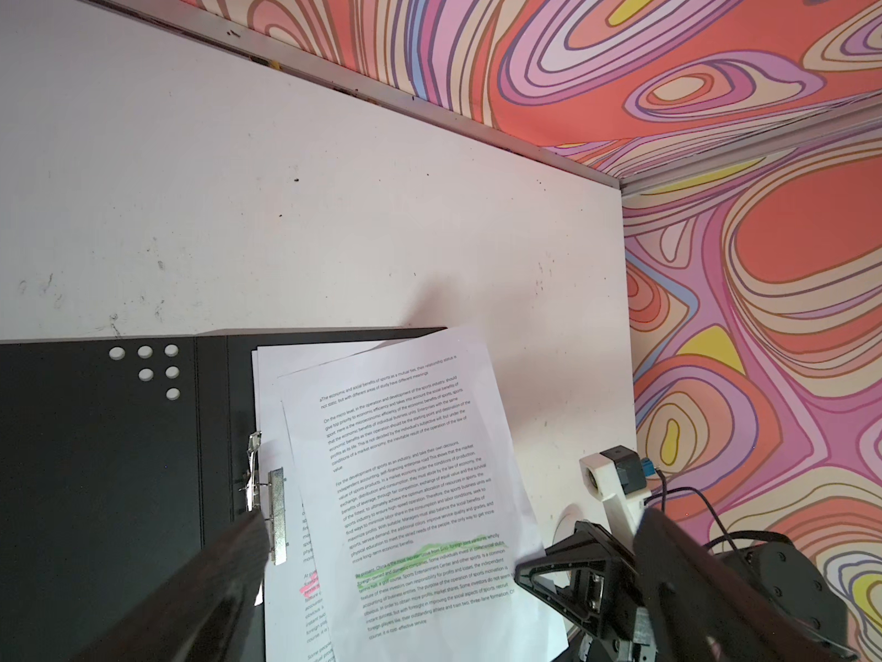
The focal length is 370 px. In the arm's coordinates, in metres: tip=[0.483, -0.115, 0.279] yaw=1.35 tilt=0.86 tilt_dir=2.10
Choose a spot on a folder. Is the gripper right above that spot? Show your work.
Folder: pixel (55, 459)
Going straight down, the gripper lands at: (223, 418)
Gap right in the image ≈ -0.091 m
Gap up in the image ≈ -0.014 m
Image right, in the arm's axes = (cos(yaw), sin(yaw)) = (cos(1.35), sin(1.35)) = (0.219, 0.976)
Image up, in the arm's axes = (-sin(yaw), cos(yaw)) = (-0.976, 0.219)
Move = gap right × image right + gap up × image up = -0.091 × (0.219, 0.976) + (-0.014) × (-0.976, 0.219) = (-0.006, -0.092) m
Goal = tip + move = (0.483, -0.115) + (-0.006, -0.092) = (0.477, -0.207) m
Distance to move = √((-0.006)² + (-0.092)²) = 0.092 m
Lined up (within 0.02 m)? 0.092 ≥ 0.02, so no
